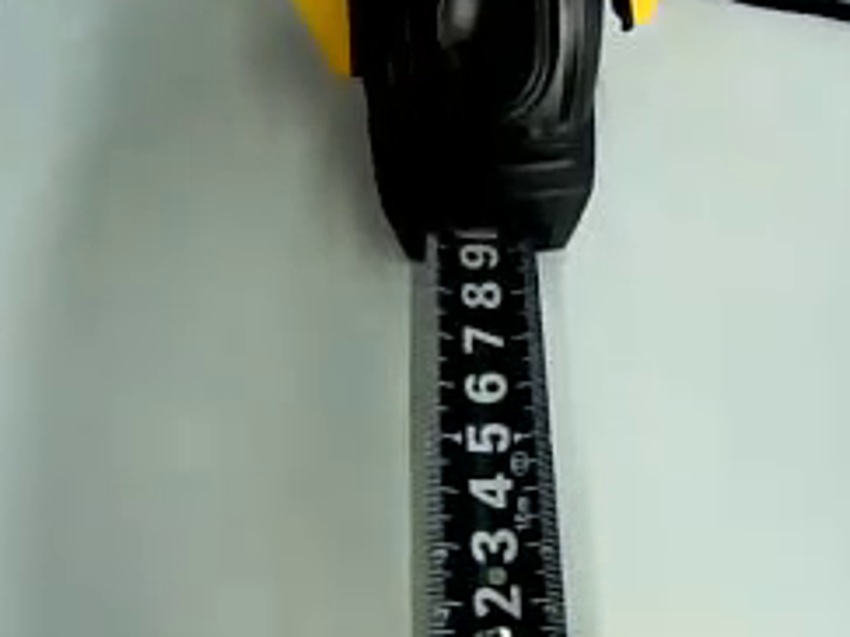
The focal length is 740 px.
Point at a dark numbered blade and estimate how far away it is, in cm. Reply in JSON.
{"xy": [491, 498], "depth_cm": 12.8}
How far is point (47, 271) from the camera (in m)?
0.16
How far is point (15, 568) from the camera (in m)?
0.13
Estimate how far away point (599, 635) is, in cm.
12.8
